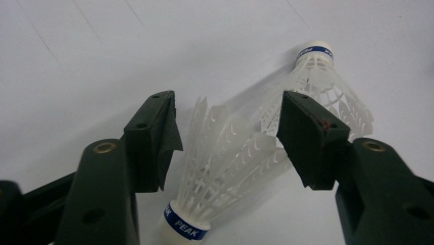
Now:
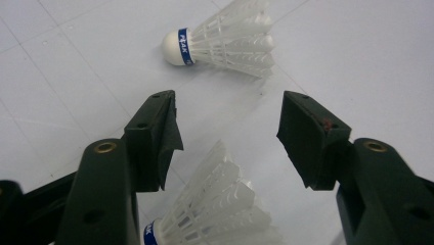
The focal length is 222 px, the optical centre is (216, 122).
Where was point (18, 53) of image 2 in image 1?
out of view
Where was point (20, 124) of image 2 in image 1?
out of view
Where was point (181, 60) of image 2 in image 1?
out of view
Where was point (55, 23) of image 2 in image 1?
out of view
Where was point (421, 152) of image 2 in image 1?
[355, 33]
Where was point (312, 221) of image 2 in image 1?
[246, 62]
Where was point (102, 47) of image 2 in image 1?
out of view
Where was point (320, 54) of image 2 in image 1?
out of view
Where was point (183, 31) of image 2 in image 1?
out of view
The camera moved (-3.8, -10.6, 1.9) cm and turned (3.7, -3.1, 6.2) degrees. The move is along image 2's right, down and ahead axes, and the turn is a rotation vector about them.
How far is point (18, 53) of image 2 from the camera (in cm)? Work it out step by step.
Same point in image 1: out of view, so can't triangulate
Estimated depth: about 17.0 cm
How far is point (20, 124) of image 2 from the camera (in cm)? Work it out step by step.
Same point in image 1: out of view, so can't triangulate
Estimated depth: about 15.2 cm
